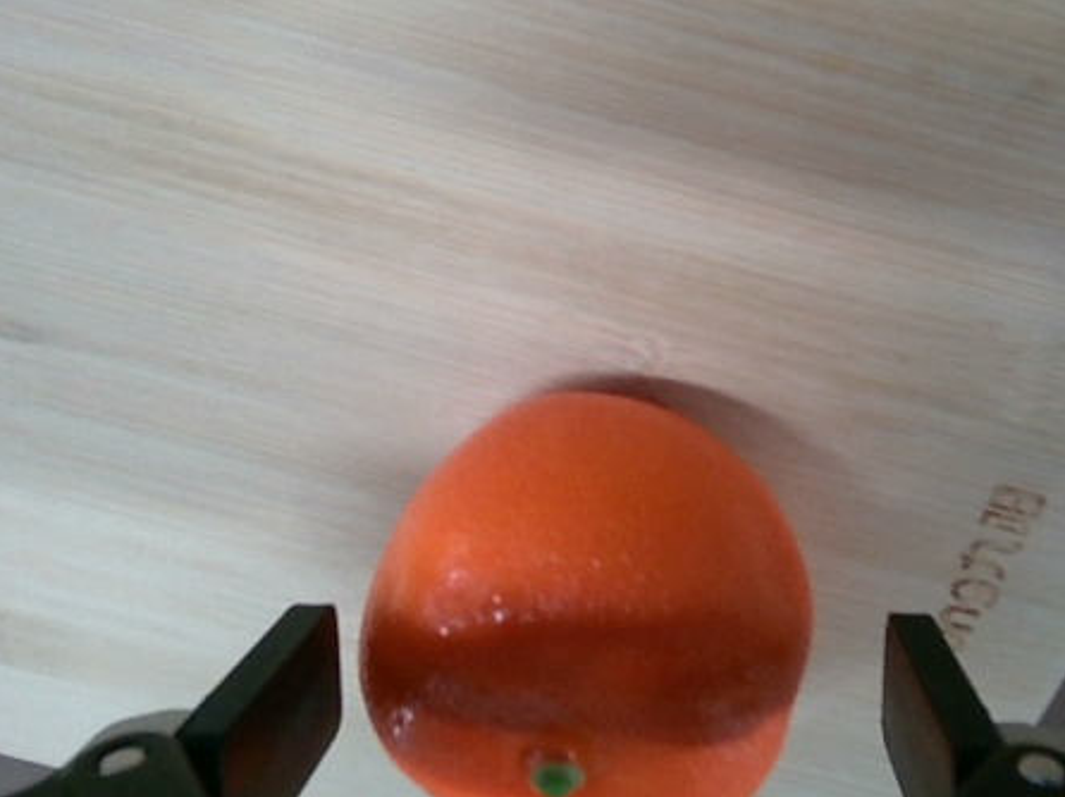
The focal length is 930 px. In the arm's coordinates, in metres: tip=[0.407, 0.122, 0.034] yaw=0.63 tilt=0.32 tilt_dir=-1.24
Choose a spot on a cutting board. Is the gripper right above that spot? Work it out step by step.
Cutting board: pixel (337, 125)
Spot straight below the gripper: (613, 662)
Error right in the picture ≈ -0.047 m
Error up in the picture ≈ 0.090 m
Picture right, in the arm's axes = (cos(yaw), sin(yaw)) = (cos(0.63), sin(0.63)) = (0.808, 0.589)
Picture up, in the arm's axes = (-sin(yaw), cos(yaw)) = (-0.589, 0.808)
Move = error right * picture right + error up * picture up = -0.047 * (0.808, 0.589) + 0.090 * (-0.589, 0.808) = (-0.091, 0.045) m
Target = tip + move = (0.407, 0.122) + (-0.091, 0.045) = (0.316, 0.167) m
Length of the move = sqrt((-0.091)^2 + 0.045^2) = 0.102 m
Lined up (within 0.02 m)? 0.102 >= 0.02, so no
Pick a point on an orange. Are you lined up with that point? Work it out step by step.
Orange: pixel (586, 626)
Spot straight below the gripper: (613, 662)
Error right in the picture ≈ 0.001 m
Error up in the picture ≈ 0.029 m
Picture right, in the arm's axes = (cos(yaw), sin(yaw)) = (cos(0.63), sin(0.63)) = (0.808, 0.589)
Picture up, in the arm's axes = (-sin(yaw), cos(yaw)) = (-0.589, 0.808)
Move = error right * picture right + error up * picture up = 0.001 * (0.808, 0.589) + 0.029 * (-0.589, 0.808) = (-0.016, 0.024) m
Target = tip + move = (0.407, 0.122) + (-0.016, 0.024) = (0.391, 0.146) m
Length of the move = sqrt((-0.016)^2 + 0.024^2) = 0.029 m
Lined up (within 0.02 m)? 0.029 >= 0.02, so no
